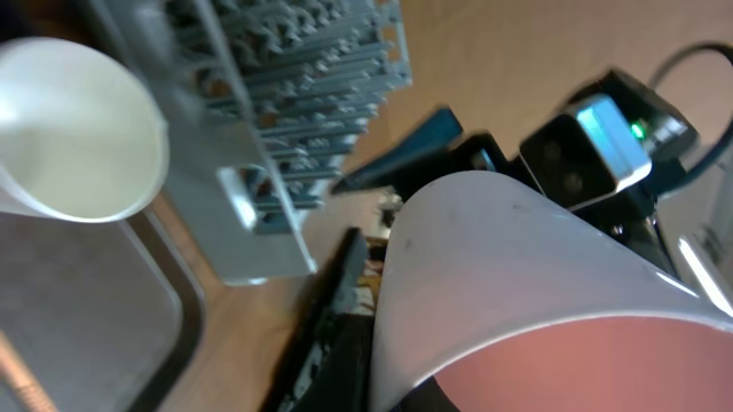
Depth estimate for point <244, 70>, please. Approx. 39.3 centimeters.
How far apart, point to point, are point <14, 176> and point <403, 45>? Approx. 61.3 centimeters.
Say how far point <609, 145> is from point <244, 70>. Approx. 35.5 centimeters.
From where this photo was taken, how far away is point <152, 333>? Approx. 27.8 centimeters.
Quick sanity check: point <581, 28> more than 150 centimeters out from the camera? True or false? False.
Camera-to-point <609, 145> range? Approx. 15.2 centimeters.
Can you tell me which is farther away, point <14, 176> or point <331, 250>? Point <331, 250>.
